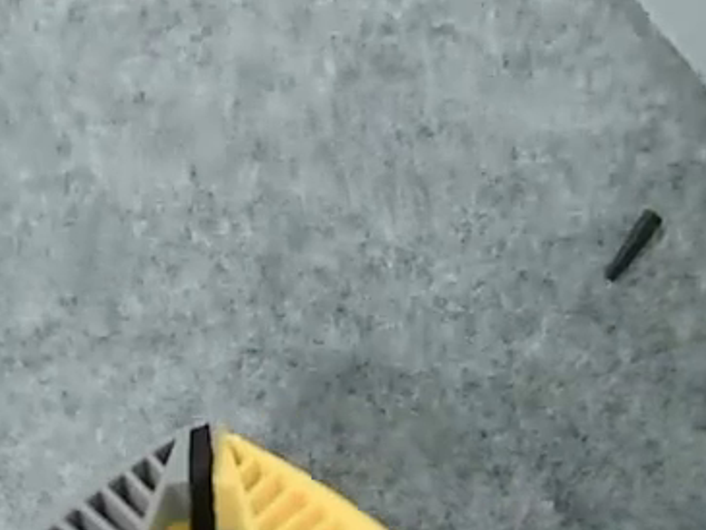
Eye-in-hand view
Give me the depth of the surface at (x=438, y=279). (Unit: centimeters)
14.9

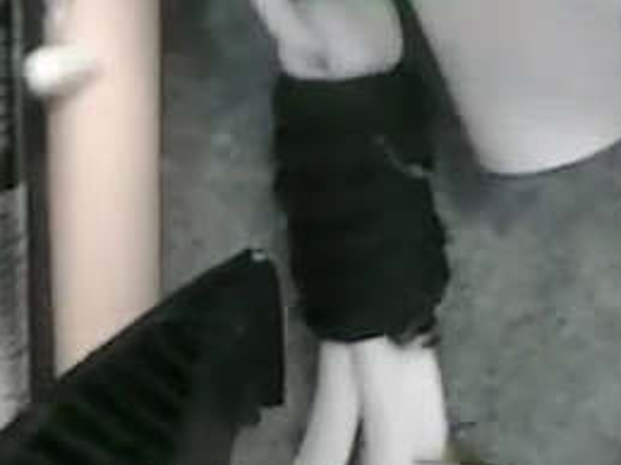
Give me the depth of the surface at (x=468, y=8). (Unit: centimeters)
10.1

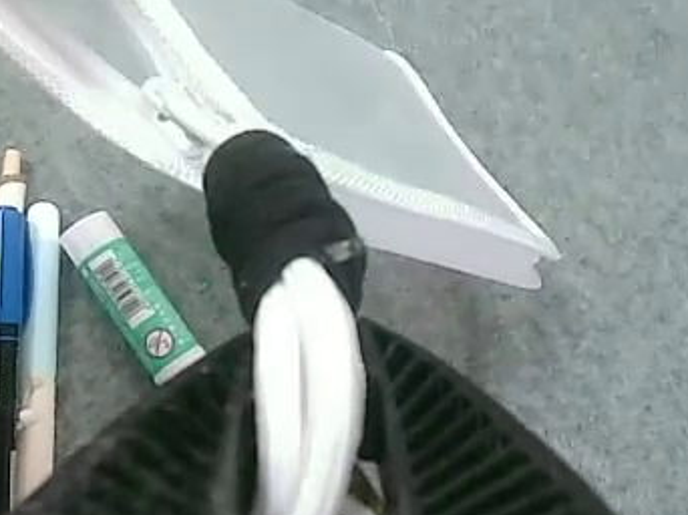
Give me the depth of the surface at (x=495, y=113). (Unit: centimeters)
41.1

